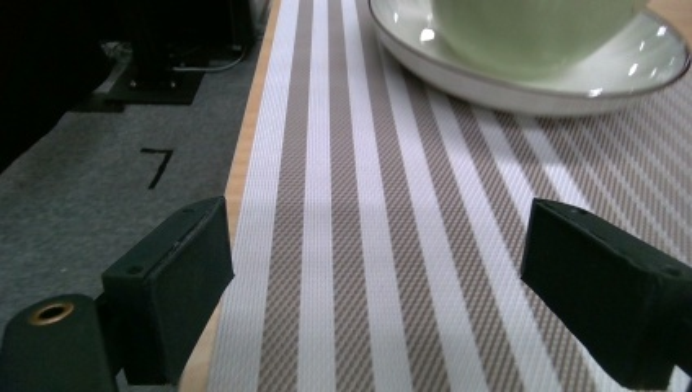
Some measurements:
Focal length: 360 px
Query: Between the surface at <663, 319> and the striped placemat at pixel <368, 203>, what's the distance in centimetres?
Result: 10.0 cm
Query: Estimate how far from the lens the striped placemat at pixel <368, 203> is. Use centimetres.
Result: 14.9 cm
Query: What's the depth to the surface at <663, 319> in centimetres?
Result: 6.3 cm
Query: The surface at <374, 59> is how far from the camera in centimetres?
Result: 22.8 cm
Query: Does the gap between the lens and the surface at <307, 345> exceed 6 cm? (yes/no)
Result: yes
